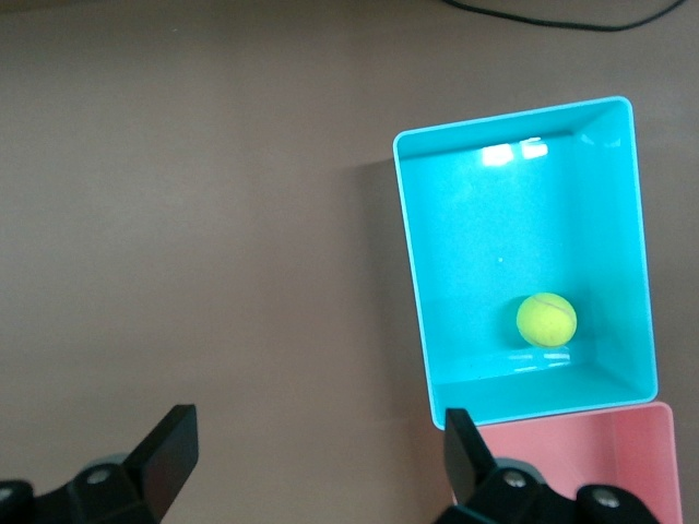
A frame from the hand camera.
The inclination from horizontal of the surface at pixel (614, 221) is 86 degrees.
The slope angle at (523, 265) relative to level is 0 degrees.
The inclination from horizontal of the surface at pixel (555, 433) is 1 degree.
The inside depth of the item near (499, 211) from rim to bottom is 93 millimeters.
